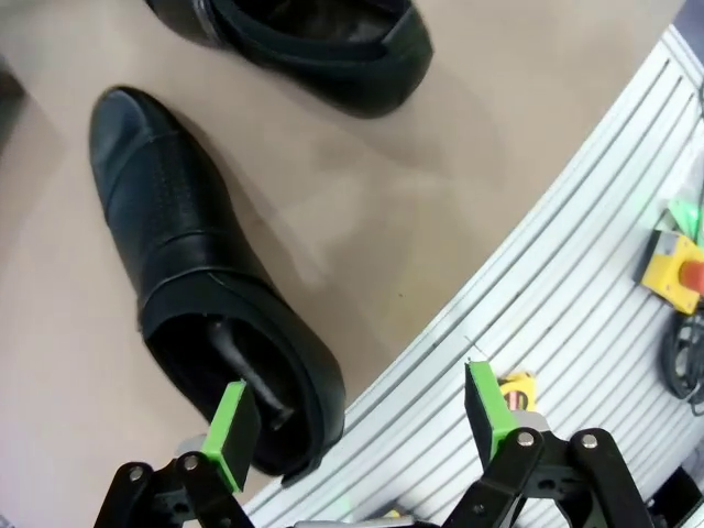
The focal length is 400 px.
### Guess how far the table at <363, 219> is from the lens. Answer in metres. Answer in a sentence.
The distance between the lens and the table at <363, 219> is 0.260 meters.

### Need to know the nearer one: the point at <527, 333> or the point at <520, 219>. Answer in a sentence.
Between the point at <527, 333> and the point at <520, 219>, the one that comes first in depth is the point at <520, 219>.

### What's the depth of the point at <66, 284> in this frame (metres)? Answer in a sentence.
The distance from the camera to the point at <66, 284> is 0.261 meters.

### What is the distance between the camera and the point at <458, 405> (metres)? Answer in a sentence.
Along the camera's viewing axis, the point at <458, 405> is 0.435 meters out.

### the camera and the point at <356, 198> less than 0.1 meters apart?
no

